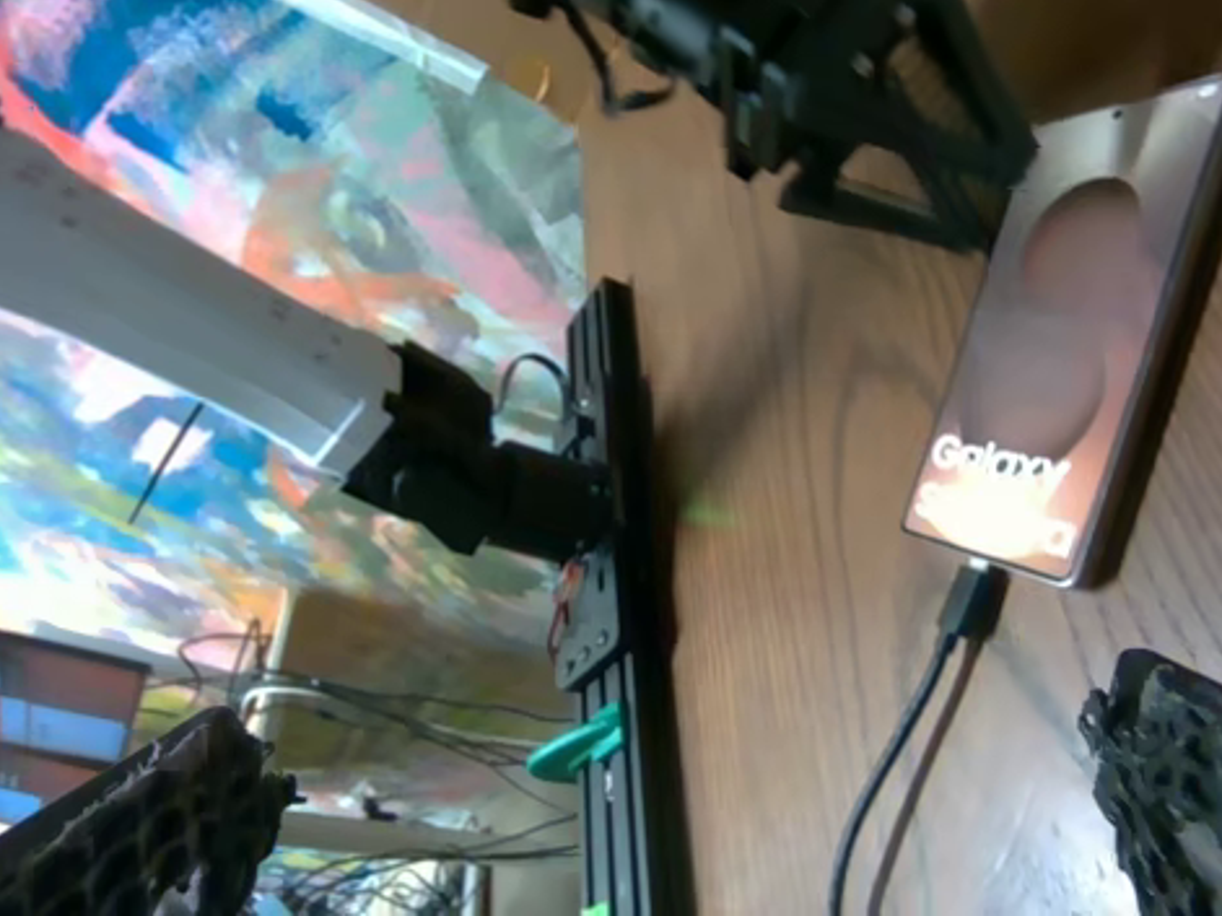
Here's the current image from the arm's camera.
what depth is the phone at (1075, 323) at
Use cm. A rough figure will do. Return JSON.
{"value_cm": 27}
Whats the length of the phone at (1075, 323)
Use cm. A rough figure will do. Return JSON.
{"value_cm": 16}
